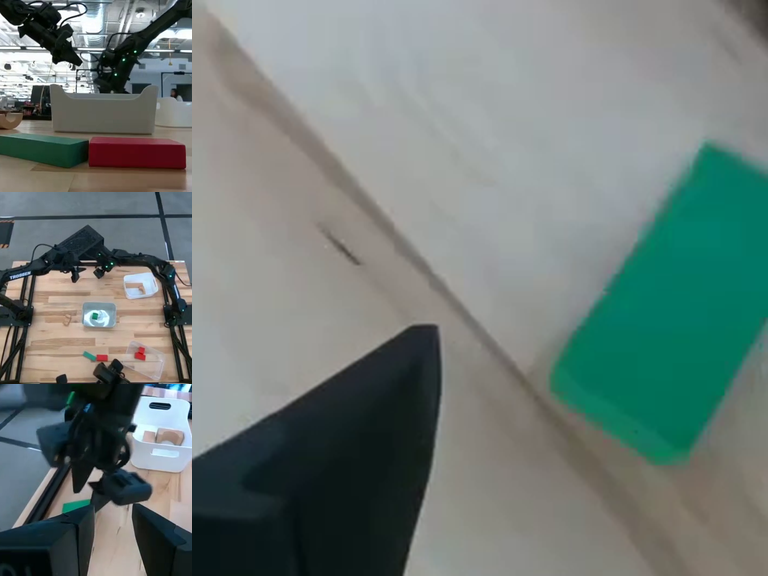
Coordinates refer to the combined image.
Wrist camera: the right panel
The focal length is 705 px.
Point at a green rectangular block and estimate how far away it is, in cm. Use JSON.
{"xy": [689, 300], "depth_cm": 13.5}
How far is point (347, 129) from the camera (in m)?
0.160
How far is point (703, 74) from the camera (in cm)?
14.6
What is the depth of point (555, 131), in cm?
15.1
